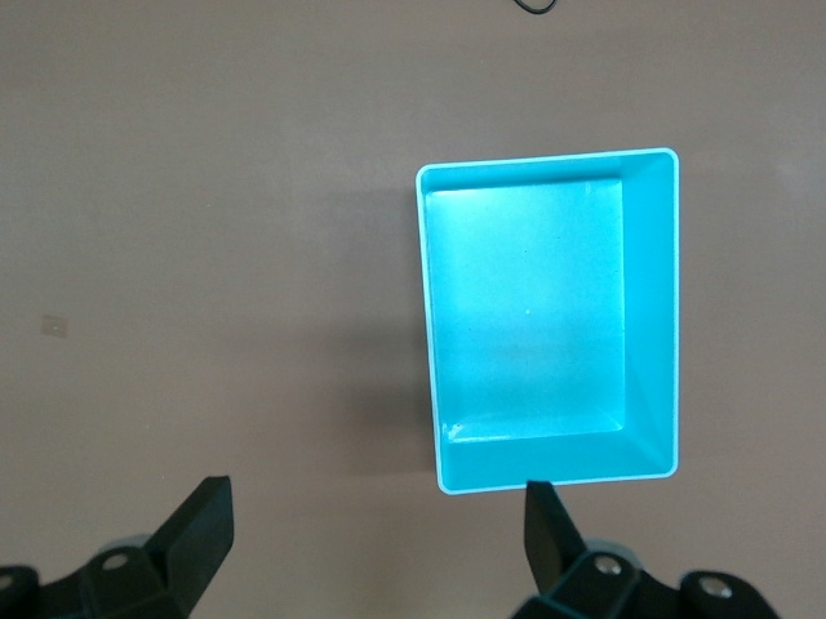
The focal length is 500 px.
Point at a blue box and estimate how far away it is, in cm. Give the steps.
Location: (551, 252)
Endpoints: (428, 330), (677, 312)
Size in the image = sqrt((677 - 428)**2 + (330 - 312)**2) = 250 px
Real size ~ 25.5 cm
Distance = focal length * real size / size in the image = 500 * 25.5 / 250 = 51.0 cm
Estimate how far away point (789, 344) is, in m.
0.581
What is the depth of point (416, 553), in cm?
61.3
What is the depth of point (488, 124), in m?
0.545
